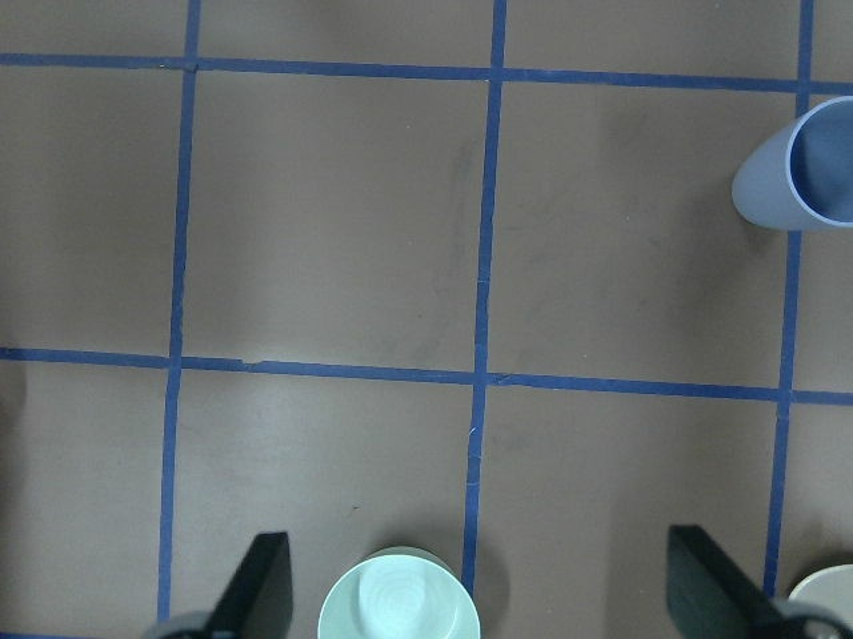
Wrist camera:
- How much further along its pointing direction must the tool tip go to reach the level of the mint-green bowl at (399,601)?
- 0.302 m
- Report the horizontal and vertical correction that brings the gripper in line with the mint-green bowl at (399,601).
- 0.038 m to the left, 0.193 m down
